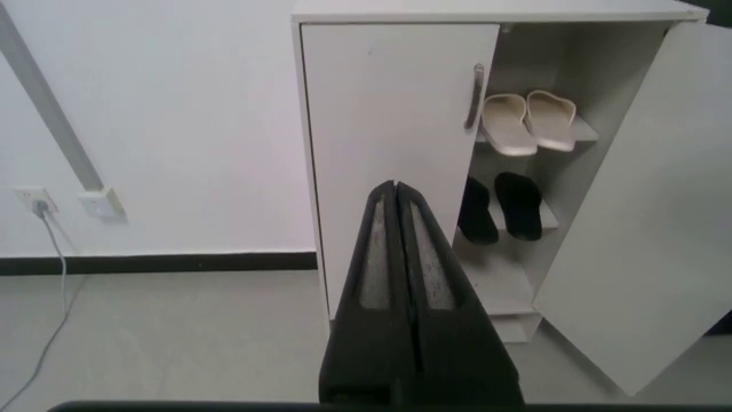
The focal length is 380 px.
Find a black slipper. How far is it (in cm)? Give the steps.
Position in the image: (517, 190)
Opposite edges: (501, 206), (539, 206)
Apparent span = 539 - 501 = 38 px
True span ~ 7.4 cm
Distance from the camera = focal length * true span / apparent span = 380 * 7.4 / 38 = 74.0 cm
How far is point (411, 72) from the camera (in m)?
0.47
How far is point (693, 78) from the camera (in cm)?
45.8
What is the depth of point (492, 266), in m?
0.92
